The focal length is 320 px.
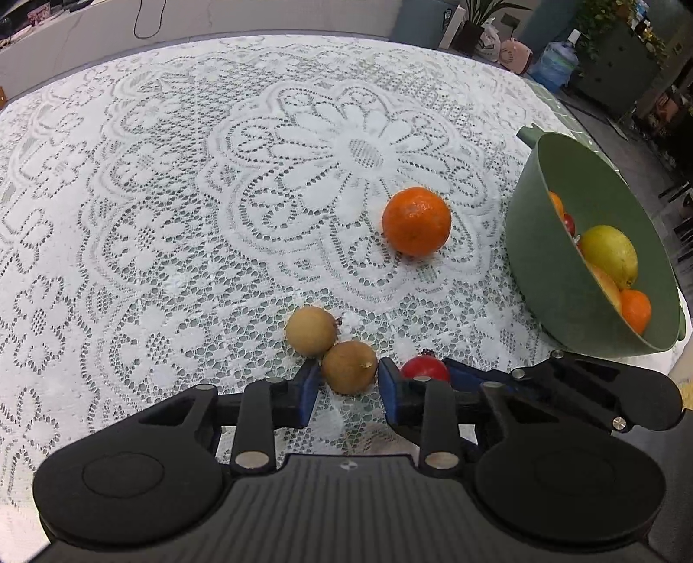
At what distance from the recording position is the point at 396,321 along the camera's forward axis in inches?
7.52

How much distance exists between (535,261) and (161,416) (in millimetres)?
209

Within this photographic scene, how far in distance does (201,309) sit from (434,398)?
0.438 feet

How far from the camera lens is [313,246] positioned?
20.1 centimetres

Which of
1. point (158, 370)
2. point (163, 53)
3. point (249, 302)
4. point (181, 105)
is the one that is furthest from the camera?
point (163, 53)

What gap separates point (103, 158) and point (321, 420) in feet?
0.85

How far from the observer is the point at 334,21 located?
1167 mm

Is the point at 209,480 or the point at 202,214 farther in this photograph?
the point at 202,214

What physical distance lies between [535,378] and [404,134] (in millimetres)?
236

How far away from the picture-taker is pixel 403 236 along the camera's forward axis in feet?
0.62

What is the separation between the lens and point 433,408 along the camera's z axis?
0.09 metres

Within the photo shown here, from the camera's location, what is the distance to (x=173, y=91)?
24.2 cm

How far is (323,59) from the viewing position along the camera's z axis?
1.030ft

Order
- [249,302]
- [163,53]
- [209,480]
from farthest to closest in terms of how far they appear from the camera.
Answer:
[163,53] → [249,302] → [209,480]

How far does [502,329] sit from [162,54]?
46.9 cm

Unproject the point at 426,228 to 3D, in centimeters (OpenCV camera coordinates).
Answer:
(4.7, -3.6, 18.5)

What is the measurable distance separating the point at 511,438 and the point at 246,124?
10.77 inches

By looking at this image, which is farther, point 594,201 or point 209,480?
point 594,201

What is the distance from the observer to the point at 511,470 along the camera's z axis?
5.2 cm

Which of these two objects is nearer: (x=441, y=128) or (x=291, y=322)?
(x=291, y=322)

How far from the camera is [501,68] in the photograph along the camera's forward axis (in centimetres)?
157.2

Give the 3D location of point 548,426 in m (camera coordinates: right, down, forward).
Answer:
(0.050, 0.034, 0.064)

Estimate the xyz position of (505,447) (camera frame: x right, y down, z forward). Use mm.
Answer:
(35, 35, 60)
